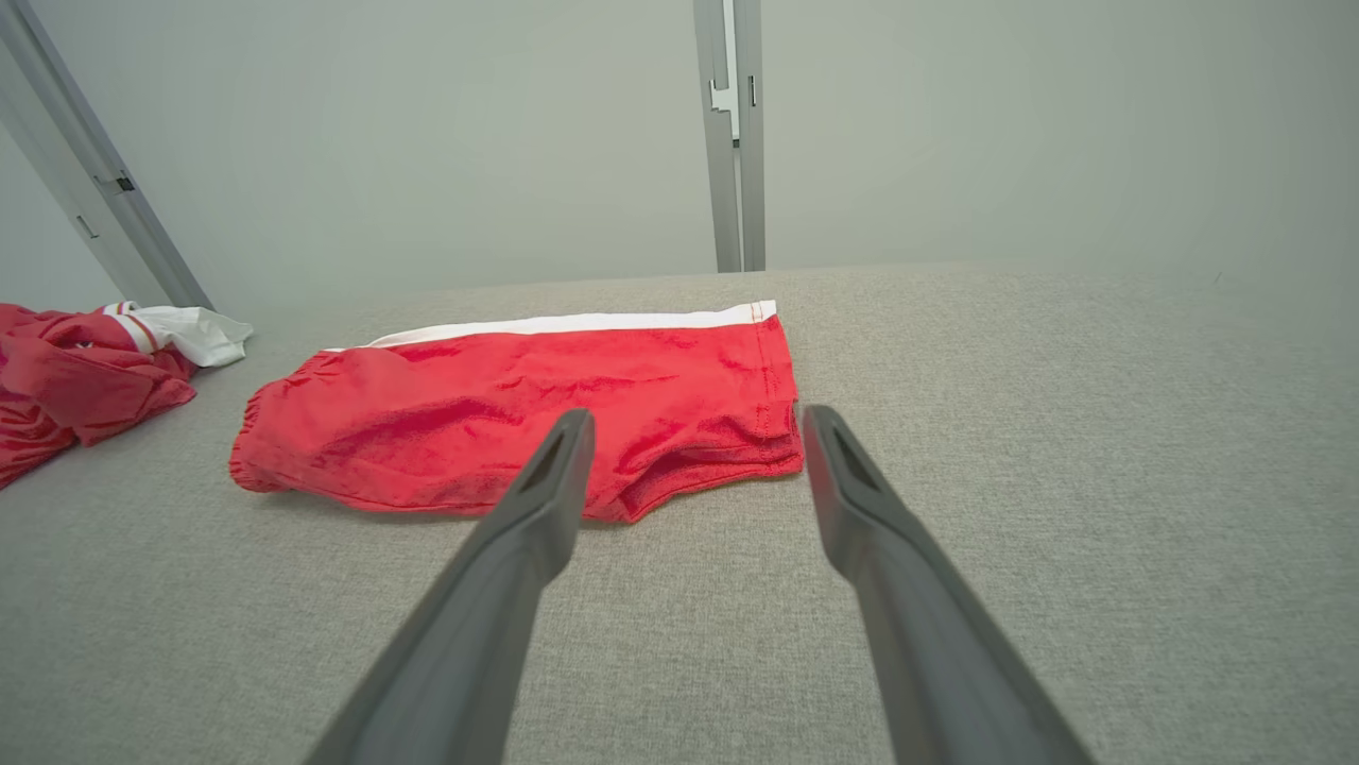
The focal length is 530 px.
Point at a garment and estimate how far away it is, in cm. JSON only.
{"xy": [511, 415], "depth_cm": 29.2}
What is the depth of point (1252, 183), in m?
0.638
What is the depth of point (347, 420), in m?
0.267
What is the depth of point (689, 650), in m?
0.205
